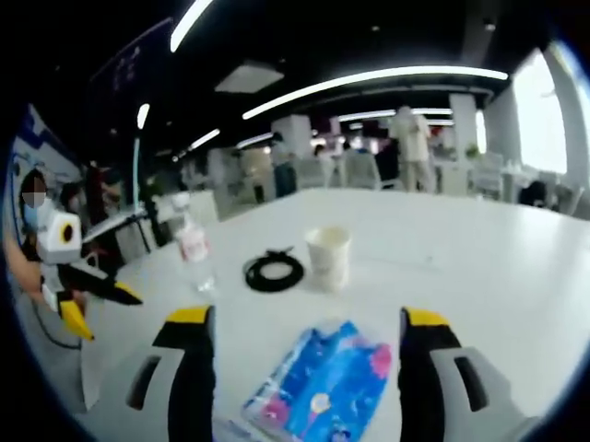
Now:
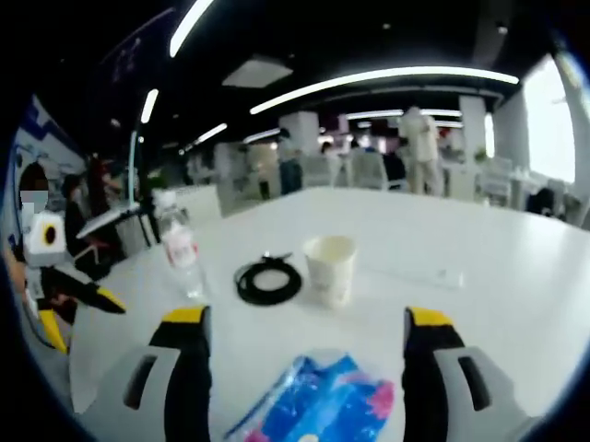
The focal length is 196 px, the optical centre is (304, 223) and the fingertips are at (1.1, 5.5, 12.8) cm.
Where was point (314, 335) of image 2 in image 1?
[318, 313]
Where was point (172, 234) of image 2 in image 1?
[186, 231]
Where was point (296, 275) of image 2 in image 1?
[298, 266]
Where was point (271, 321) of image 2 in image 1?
[277, 305]
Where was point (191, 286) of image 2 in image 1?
[202, 280]
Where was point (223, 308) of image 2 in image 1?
[232, 298]
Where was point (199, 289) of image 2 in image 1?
[211, 281]
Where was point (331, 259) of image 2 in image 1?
[330, 244]
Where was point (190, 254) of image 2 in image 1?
[202, 249]
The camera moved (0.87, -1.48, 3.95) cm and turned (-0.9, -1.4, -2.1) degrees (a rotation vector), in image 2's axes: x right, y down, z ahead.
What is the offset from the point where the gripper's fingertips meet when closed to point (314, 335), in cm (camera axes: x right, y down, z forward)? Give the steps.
Match in image 1: (318, 313)
Lens distortion: too large to triangulate
Depth by eye ≈ 20.4 cm
Right of the camera ≈ 1.2 cm
Down from the camera ≈ 13.2 cm
From the fingertips = (right, down, depth) - fingertips = (1.2, 13.2, 20.4) - (1.1, 5.5, 12.8) = (0.1, 7.7, 7.6) cm
Between the fingers? no
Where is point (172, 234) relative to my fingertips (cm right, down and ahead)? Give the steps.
Match in image 1: (186, 231)
Lens distortion: too large to triangulate
Depth by eye ≈ 24.1 cm
Right of the camera ≈ -19.4 cm
Down from the camera ≈ 1.6 cm
From the fingertips = (right, down, depth) - fingertips = (-19.4, 1.6, 24.1) - (1.1, 5.5, 12.8) = (-20.5, -3.9, 11.3) cm
Between the fingers? no
